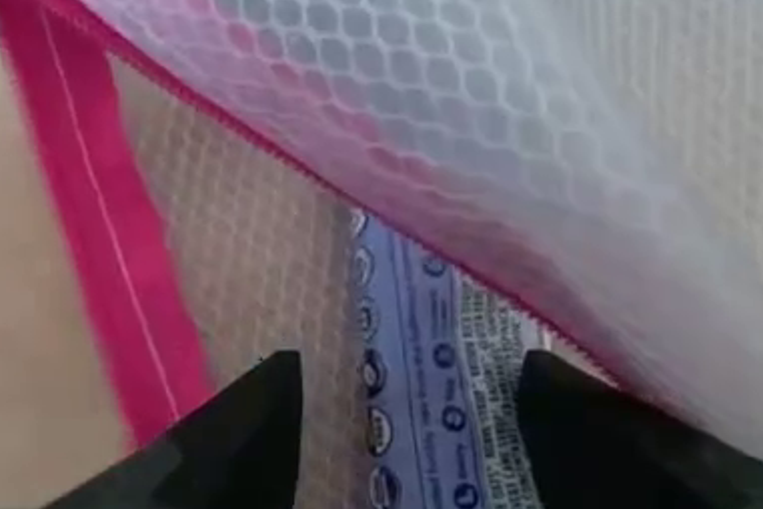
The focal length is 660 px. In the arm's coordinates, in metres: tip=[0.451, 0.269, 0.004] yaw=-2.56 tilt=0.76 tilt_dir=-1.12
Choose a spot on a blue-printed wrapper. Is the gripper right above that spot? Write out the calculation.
Blue-printed wrapper: pixel (419, 453)
Going straight down, the gripper lands at: (413, 384)
Error right in the image ~ 0.000 m
Error up in the image ~ -0.011 m
Image right, in the arm's axes = (cos(yaw), sin(yaw)) = (cos(-2.56), sin(-2.56)) = (-0.836, -0.549)
Image up, in the arm's axes = (-sin(yaw), cos(yaw)) = (0.549, -0.836)
Move = error right * image right + error up * image up = 0.000 * (-0.836, -0.549) + (-0.011) * (0.549, -0.836) = (-0.006, 0.009) m
Goal = tip + move = (0.451, 0.269) + (-0.006, 0.009) = (0.445, 0.278) m
Distance to move = sqrt((-0.006)**2 + 0.009**2) = 0.011 m
Lined up (within 0.02 m)? 0.011 < 0.02, so yes
